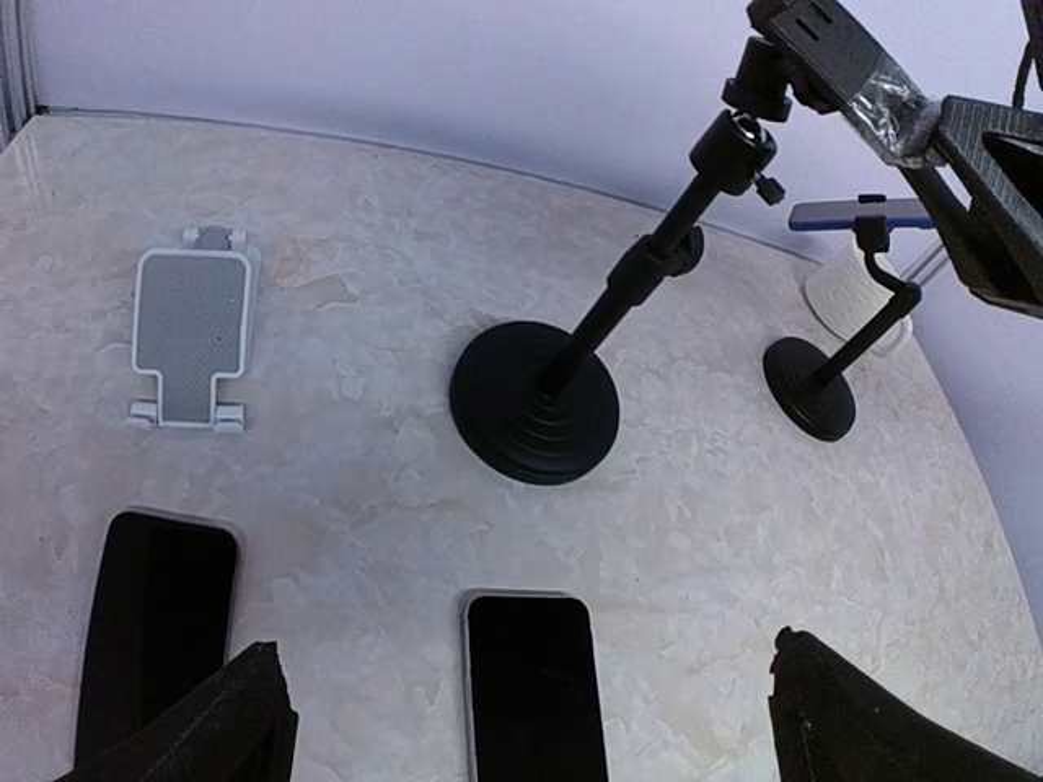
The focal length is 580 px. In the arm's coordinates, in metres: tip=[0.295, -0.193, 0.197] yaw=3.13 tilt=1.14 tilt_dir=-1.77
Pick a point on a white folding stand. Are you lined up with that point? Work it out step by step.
White folding stand: pixel (193, 318)
Going straight down, the gripper lands at: (381, 728)
Error right in the picture ~ -0.132 m
Error up in the picture ~ 0.181 m
Picture right, in the arm's axes = (cos(yaw), sin(yaw)) = (cos(3.13), sin(3.13)) = (-1.000, 0.012)
Picture up, in the arm's axes = (-sin(yaw), cos(yaw)) = (-0.012, -1.000)
Move = error right * picture right + error up * picture up = -0.132 * (-1.000, 0.012) + 0.181 * (-0.012, -1.000) = (0.130, -0.183) m
Target = tip + move = (0.295, -0.193) + (0.130, -0.183) = (0.425, -0.376) m
Distance to move = sqrt(0.130**2 + (-0.183)**2) = 0.224 m
Lined up (within 0.02 m)? 0.224 >= 0.02, so no
